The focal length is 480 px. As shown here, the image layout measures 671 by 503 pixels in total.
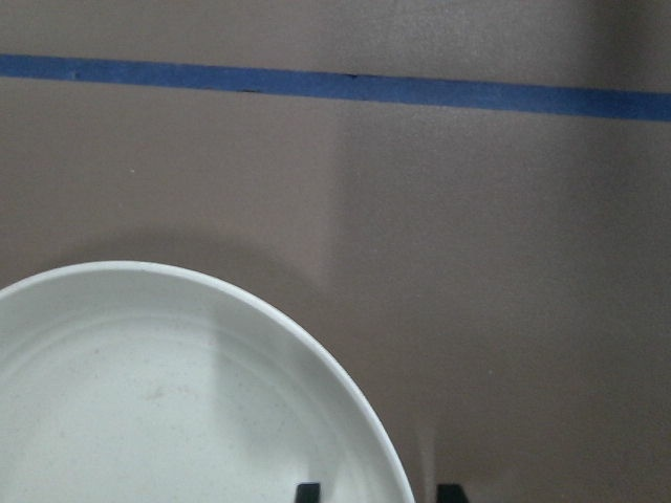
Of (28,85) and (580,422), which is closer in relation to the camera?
(580,422)

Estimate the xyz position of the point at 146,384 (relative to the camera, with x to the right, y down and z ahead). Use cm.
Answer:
(-6.9, 4.9, 17.6)

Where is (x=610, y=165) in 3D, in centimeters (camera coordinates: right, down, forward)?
(9.3, -2.9, 16.2)

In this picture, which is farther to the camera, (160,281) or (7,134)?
(7,134)

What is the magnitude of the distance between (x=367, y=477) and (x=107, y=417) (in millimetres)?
97

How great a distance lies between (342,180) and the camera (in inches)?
6.91

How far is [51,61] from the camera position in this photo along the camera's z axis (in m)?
0.197

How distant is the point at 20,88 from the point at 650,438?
268mm

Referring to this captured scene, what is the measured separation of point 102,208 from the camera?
18.9 centimetres

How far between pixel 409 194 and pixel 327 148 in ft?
0.113

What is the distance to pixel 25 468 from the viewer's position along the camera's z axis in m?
0.178

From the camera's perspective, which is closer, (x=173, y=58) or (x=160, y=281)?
(x=160, y=281)

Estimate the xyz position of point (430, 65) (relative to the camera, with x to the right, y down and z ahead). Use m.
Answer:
(0.034, -0.066, 0.174)

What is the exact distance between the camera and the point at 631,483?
0.155 metres

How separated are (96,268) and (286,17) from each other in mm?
115

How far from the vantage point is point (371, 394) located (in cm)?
16.9

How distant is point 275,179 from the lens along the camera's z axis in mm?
179

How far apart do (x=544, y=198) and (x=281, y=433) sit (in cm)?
12.1

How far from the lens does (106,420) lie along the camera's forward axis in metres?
0.178

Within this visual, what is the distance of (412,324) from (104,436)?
0.120 m

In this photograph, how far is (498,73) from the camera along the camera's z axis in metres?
0.170
